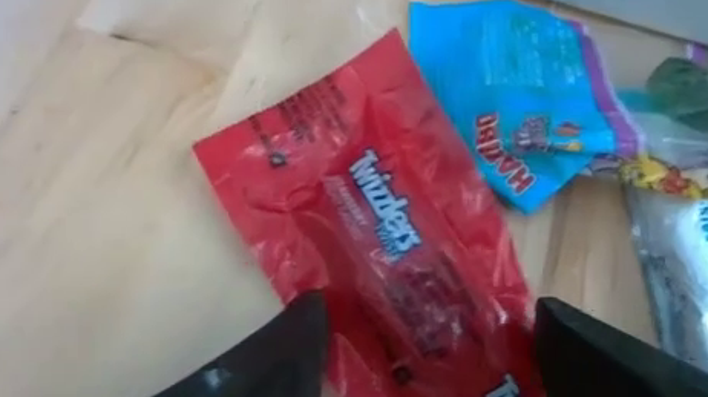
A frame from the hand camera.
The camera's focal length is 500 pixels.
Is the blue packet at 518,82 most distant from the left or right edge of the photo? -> left
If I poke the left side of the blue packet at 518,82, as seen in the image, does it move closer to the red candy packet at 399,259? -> no
